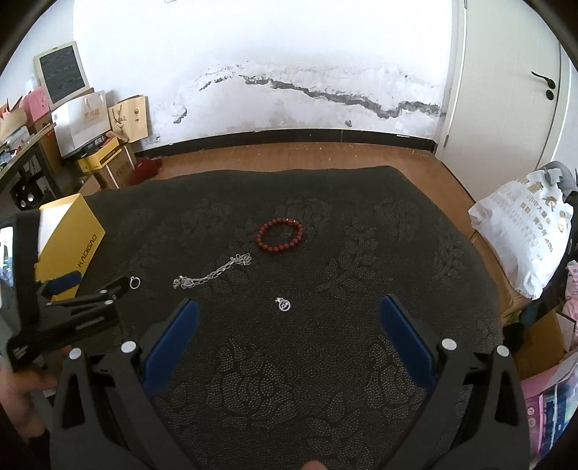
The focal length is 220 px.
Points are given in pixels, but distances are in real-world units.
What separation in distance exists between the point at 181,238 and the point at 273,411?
277 millimetres

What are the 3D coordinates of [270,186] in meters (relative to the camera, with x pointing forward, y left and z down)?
(0.402, 0.036, -0.095)

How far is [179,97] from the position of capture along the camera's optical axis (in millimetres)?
1185

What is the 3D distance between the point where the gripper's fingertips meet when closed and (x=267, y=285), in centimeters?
14.3

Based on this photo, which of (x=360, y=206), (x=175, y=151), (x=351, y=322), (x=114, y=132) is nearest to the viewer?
(x=351, y=322)

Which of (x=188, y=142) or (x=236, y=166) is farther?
(x=188, y=142)

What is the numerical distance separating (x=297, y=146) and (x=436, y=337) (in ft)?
5.082

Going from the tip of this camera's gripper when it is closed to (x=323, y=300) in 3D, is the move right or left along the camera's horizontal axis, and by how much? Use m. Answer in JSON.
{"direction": "right", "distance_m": 0.038}

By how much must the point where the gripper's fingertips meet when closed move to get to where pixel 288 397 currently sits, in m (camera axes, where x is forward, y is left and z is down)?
(0.049, 0.003, 0.121)

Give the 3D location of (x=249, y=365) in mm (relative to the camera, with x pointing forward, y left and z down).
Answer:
(202, 43, 134)

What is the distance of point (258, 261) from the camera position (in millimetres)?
292

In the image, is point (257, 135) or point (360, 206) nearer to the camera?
point (360, 206)

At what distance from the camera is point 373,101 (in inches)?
49.08

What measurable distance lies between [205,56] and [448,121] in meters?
1.746

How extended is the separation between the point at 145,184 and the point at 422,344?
584 mm

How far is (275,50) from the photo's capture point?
1.012 metres

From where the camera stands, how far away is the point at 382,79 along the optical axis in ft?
3.678

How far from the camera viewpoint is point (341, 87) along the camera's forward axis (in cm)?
119.6

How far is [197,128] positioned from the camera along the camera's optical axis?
1.387 m

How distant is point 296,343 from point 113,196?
55.7 centimetres

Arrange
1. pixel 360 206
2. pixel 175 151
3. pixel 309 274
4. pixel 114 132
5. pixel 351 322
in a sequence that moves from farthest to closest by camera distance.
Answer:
pixel 175 151 → pixel 114 132 → pixel 360 206 → pixel 309 274 → pixel 351 322

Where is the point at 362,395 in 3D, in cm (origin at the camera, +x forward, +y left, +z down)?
(17.3, -7.3, 15.9)

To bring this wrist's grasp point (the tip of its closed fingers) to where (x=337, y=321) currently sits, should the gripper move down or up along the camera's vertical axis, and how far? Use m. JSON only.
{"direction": "down", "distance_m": 0.057}

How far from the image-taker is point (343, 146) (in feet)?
4.775

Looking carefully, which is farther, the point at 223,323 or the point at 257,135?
the point at 257,135

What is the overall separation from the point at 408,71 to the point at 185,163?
5.642ft

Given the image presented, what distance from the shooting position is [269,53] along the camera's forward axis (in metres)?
1.024
